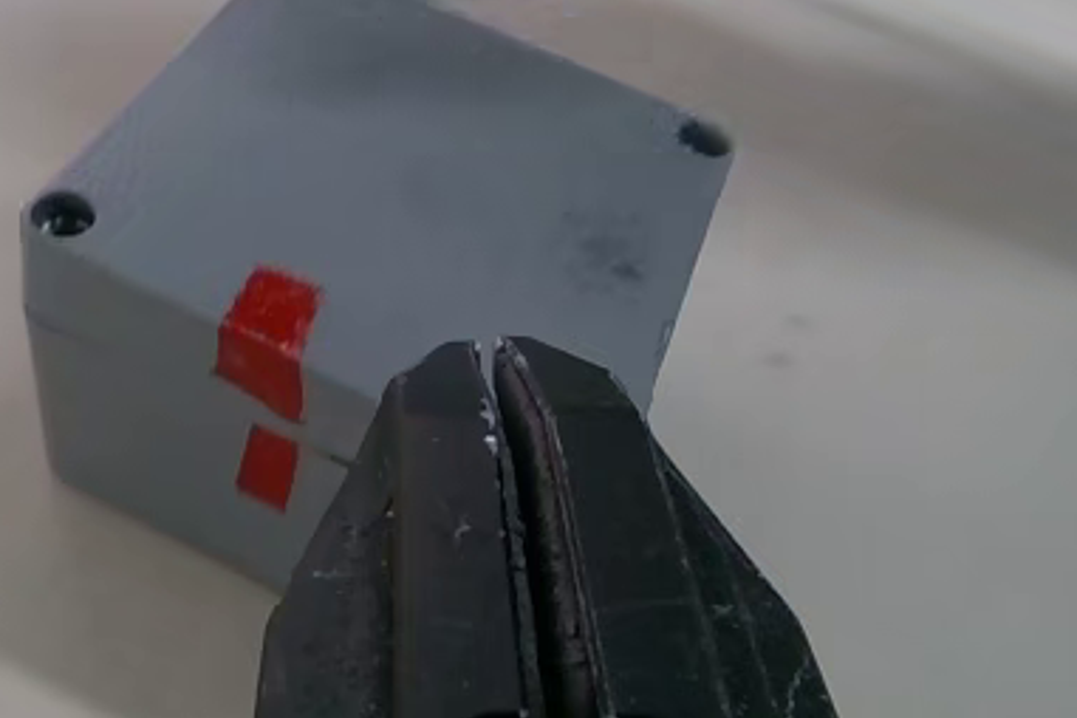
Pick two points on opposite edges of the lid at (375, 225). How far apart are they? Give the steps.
Real size ≈ 7.4 cm
Edge pixels: (121, 118), (662, 347)
Apparent size = √((662 - 121)² + (347 - 118)²) = 587 px
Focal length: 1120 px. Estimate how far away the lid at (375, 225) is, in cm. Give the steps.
Depth = focal length × real size / apparent size = 1120 × 7.4 / 587 = 14.1 cm
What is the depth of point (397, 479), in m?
0.072
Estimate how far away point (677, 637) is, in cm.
6.1
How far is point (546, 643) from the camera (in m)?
0.064
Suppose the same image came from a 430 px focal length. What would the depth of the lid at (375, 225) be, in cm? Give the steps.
Depth = focal length × real size / apparent size = 430 × 7.4 / 587 = 5.4 cm
